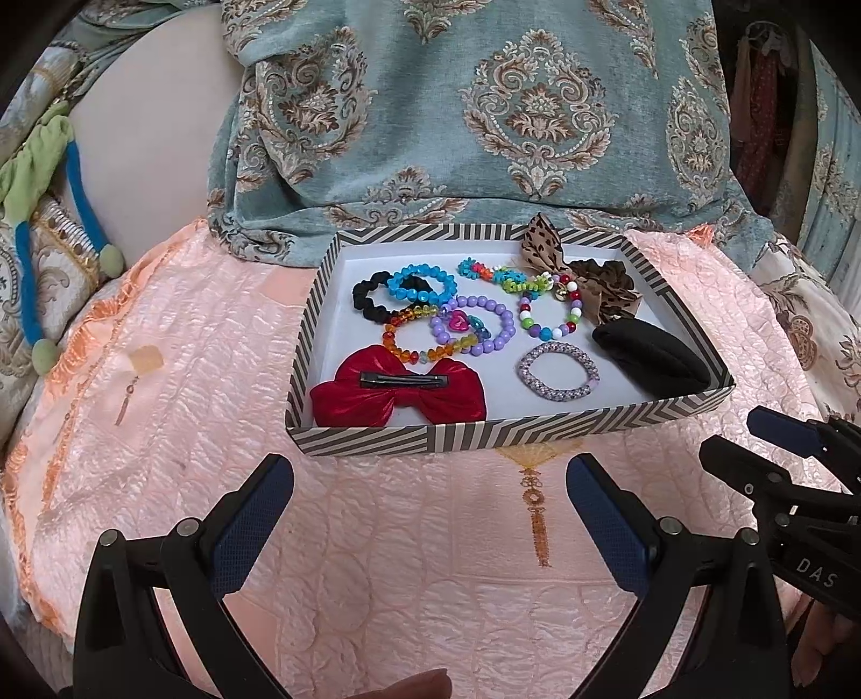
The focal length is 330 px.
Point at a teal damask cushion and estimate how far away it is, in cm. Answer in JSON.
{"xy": [369, 112], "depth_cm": 31.7}
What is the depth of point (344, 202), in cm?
38.4
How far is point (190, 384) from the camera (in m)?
0.21
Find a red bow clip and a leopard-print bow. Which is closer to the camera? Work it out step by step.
Red bow clip: pixel (342, 401), depth ≈ 19.8 cm
Leopard-print bow: pixel (608, 292), depth ≈ 25.5 cm
Compare the depths: 19.8 < 25.5
Answer: red bow clip
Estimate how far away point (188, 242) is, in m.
0.39
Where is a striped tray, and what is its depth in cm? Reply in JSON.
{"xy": [563, 426], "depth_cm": 18.0}
